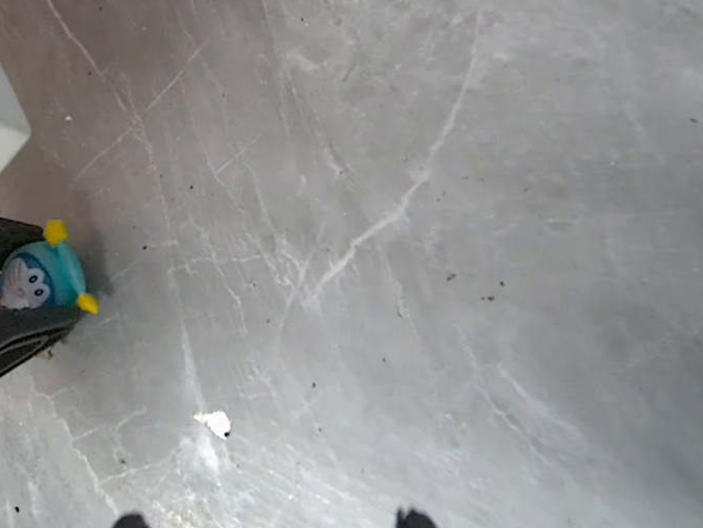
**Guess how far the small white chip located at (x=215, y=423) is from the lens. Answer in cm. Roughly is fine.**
Around 23 cm.

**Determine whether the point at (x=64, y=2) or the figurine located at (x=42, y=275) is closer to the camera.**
The nearer one is the figurine located at (x=42, y=275).

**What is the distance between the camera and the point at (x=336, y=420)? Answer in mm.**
It's 220 mm away.

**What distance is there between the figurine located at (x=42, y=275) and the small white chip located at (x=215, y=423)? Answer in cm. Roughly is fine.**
It's about 8 cm.

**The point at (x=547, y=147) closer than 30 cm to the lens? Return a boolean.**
true

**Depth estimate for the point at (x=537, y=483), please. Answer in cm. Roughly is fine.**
Its depth is about 20 cm.

